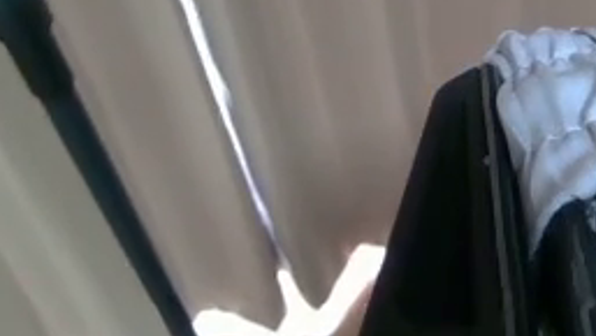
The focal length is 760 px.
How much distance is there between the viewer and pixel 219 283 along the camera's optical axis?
1.127 metres

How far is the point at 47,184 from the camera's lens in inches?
35.43

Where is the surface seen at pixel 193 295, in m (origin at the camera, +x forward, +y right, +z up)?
(1.150, -0.142, -0.177)

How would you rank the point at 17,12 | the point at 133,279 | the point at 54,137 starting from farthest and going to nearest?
the point at 133,279 → the point at 54,137 → the point at 17,12

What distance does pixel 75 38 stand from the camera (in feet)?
2.679

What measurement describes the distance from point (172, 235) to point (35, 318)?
20.6 cm

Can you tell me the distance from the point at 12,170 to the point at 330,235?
1.439ft

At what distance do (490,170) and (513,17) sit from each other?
2.925ft

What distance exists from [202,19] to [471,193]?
74.2 centimetres

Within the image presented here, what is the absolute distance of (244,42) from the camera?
85.1 cm

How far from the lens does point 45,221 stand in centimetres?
92.1

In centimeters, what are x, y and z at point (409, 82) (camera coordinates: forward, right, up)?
(95.4, 14.0, 11.0)

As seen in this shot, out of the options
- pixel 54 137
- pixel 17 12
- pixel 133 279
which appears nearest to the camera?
pixel 17 12

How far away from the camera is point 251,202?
40.03 inches

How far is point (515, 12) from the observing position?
3.032 feet

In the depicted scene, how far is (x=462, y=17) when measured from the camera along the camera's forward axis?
0.916 m

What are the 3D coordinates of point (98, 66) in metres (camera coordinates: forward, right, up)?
(0.843, -0.201, 0.109)

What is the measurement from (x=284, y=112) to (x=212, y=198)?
147 mm

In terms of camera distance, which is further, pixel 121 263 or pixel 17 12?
pixel 121 263

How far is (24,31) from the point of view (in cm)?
45.4

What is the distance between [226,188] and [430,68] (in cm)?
29.4

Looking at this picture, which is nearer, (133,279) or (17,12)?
(17,12)
